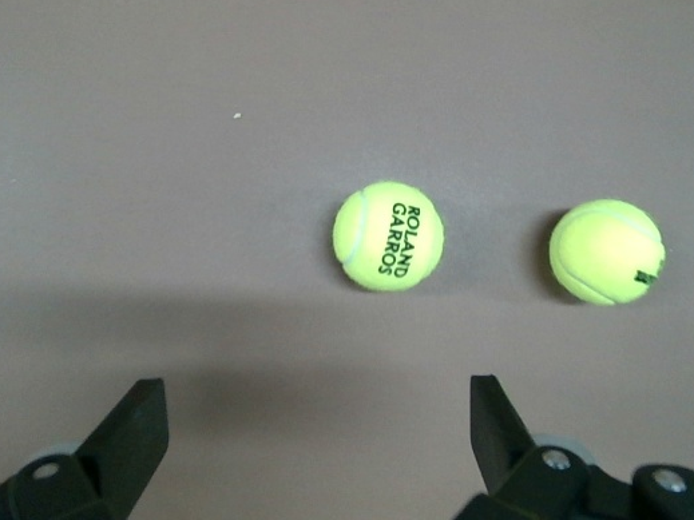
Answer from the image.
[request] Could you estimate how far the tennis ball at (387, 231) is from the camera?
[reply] 0.301 meters
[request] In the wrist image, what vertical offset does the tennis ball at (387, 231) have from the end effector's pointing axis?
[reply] 0.026 meters up
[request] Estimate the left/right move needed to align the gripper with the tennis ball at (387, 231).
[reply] 0.032 meters to the right
